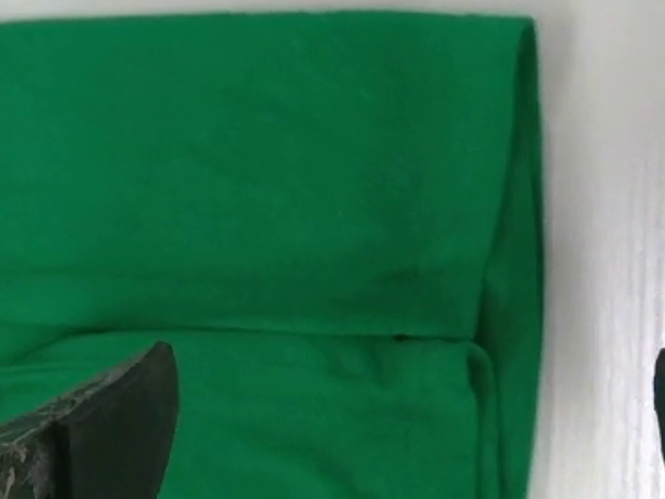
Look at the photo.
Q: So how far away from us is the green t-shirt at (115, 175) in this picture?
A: 26.8 cm
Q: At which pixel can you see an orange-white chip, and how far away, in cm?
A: Not in view
